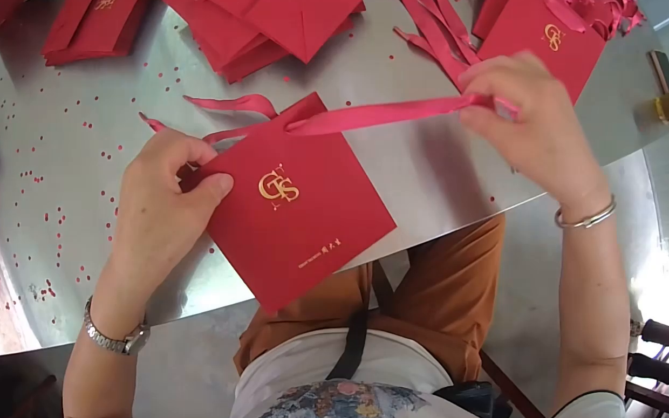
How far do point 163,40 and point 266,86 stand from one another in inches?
5.35

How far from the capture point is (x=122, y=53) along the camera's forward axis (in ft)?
0.91

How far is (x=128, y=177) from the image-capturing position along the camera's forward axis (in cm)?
19.7

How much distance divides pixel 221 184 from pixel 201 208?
0.03 meters

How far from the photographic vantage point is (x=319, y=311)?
43.2 cm

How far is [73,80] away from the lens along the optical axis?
0.29 metres

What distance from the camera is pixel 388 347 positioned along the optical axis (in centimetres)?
38.5

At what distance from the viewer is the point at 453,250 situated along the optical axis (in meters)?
0.50

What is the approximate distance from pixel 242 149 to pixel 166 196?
3.05 inches

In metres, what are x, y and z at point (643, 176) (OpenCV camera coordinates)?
(1.839, -0.186, 1.312)

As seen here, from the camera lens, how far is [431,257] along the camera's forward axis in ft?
1.69

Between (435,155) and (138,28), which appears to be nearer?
(138,28)

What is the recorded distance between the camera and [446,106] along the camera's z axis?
0.789 ft

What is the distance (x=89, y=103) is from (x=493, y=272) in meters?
0.62

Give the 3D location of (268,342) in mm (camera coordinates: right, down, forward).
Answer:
(-91, 180, 416)

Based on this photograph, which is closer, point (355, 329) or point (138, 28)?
point (138, 28)

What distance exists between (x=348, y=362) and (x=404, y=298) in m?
0.19

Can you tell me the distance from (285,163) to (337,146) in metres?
0.04

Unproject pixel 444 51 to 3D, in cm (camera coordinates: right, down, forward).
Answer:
(11.7, -16.8, 31.1)

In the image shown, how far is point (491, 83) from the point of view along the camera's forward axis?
20.4 cm
